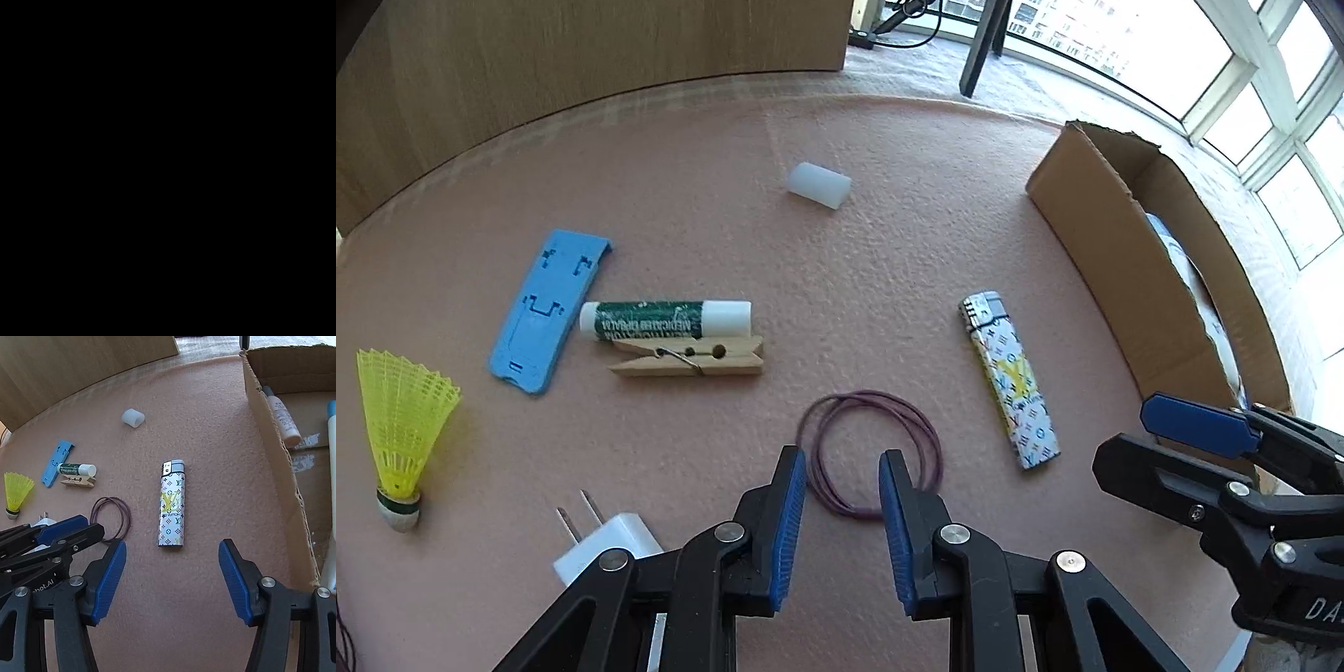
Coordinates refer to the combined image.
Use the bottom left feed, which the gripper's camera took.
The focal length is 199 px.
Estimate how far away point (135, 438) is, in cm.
23.5
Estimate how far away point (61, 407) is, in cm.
36.1
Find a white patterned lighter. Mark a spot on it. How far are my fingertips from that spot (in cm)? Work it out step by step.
Where the fingertips would meet: at (173, 546), depth: about 12.9 cm
White patterned lighter: at (171, 503), depth: about 17.5 cm
Ahead = object depth - fingertip depth = 17.5 - 12.9 = 4.6 cm
Right of the fingertips: about -0.1 cm
Down from the fingertips: about -2.6 cm
Straight-line distance = sqrt(ahead^2 + right^2 + down^2) = sqrt(4.6^2 + (-0.1)^2 + (-2.6)^2) = 5.3 cm
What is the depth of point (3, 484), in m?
0.352
